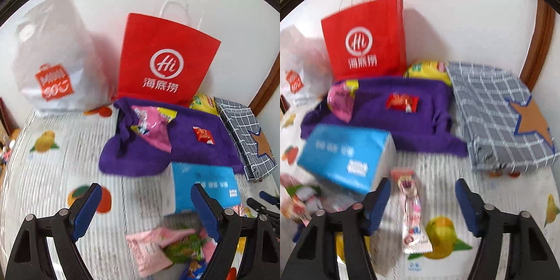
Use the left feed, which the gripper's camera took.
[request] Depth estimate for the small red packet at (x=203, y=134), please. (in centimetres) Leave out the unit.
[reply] 33.4
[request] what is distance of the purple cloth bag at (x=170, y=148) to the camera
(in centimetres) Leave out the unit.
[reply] 29.9
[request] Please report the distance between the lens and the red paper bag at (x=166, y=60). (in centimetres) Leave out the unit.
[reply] 27.8
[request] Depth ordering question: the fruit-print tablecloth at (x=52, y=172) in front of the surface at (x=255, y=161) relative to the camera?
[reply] Yes
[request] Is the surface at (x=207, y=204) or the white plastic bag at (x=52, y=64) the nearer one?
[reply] surface at (x=207, y=204)
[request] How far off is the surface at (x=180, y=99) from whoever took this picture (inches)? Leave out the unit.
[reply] 14.5
